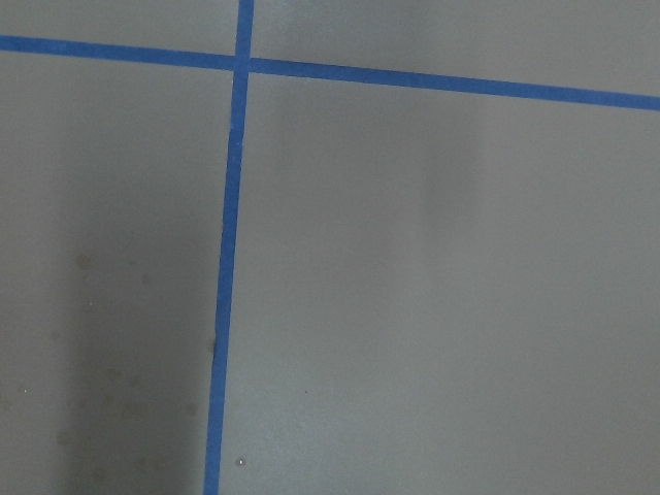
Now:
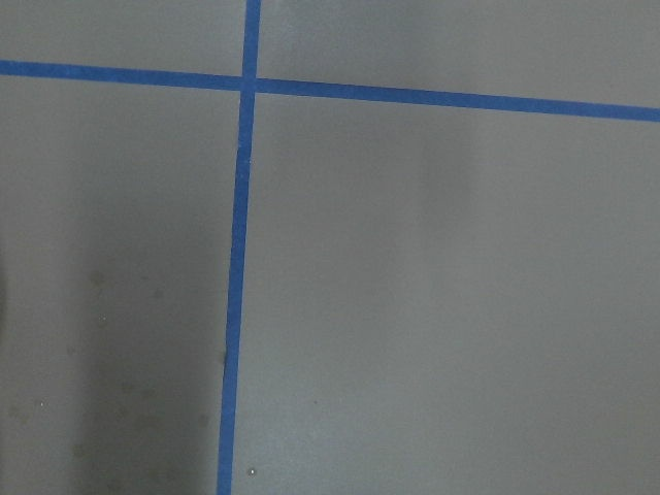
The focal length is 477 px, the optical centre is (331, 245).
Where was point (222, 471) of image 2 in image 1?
[209, 461]
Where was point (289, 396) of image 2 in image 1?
[279, 386]
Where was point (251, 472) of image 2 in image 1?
[239, 463]
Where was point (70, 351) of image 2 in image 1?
[55, 336]
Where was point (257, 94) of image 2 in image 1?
[251, 74]
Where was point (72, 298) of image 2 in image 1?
[57, 282]
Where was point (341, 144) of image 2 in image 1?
[337, 128]
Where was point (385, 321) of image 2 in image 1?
[379, 310]
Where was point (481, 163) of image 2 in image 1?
[480, 150]
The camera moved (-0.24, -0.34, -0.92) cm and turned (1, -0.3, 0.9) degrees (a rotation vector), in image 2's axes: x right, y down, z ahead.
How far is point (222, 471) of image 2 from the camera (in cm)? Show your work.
Match in image 1: (209, 461)
Lens distortion: small
With the camera's turn undone = (209, 461) rotated by (-1, 0.3, -0.9) degrees = (214, 473)
Shift in x = 214 - 222 = -8 px, too small to triangulate
Depth: about 33.2 cm
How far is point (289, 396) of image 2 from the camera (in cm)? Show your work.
Match in image 1: (279, 386)
Lens distortion: small
With the camera's turn undone = (279, 386) rotated by (-1, 0.3, -0.9) degrees = (284, 396)
Shift in x = 284 - 289 = -5 px, too small to triangulate
Depth: about 33.5 cm
